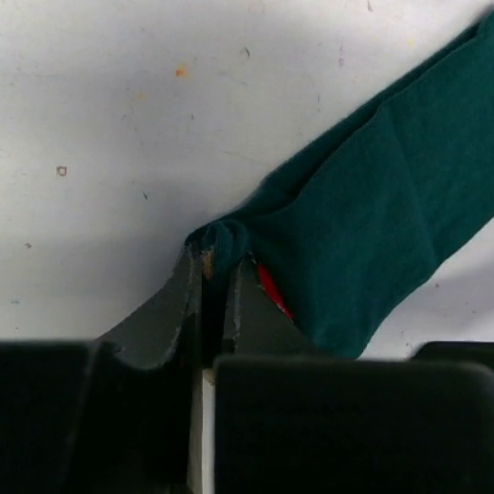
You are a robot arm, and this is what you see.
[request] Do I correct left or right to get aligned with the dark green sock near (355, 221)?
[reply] right
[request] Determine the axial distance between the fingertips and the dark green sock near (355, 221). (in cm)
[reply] 2.6
